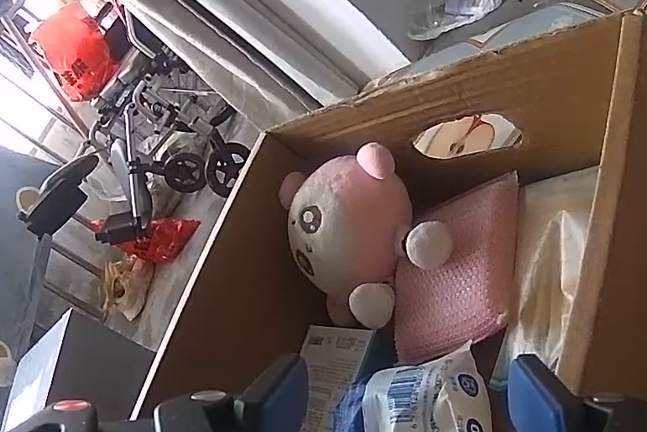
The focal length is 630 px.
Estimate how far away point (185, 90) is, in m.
1.875
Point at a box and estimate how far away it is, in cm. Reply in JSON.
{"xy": [640, 309], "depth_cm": 21.5}
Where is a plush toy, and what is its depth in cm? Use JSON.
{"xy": [352, 234], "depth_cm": 38.5}
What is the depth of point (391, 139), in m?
0.407
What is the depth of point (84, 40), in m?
1.935
